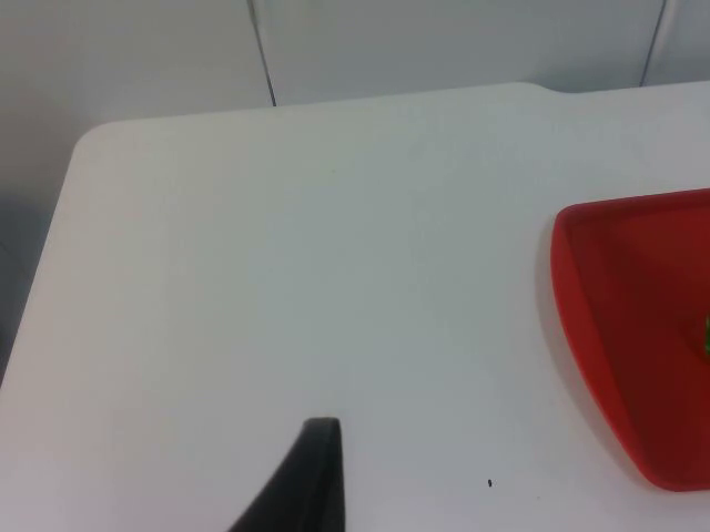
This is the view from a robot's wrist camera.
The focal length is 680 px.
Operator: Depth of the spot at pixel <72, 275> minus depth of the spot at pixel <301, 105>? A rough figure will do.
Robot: -12cm
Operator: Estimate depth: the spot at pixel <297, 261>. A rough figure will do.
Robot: 60cm
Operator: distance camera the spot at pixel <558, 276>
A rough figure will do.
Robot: 55cm
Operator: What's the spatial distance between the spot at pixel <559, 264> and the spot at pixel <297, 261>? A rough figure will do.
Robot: 22cm
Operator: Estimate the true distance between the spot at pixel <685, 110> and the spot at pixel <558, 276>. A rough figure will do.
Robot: 27cm
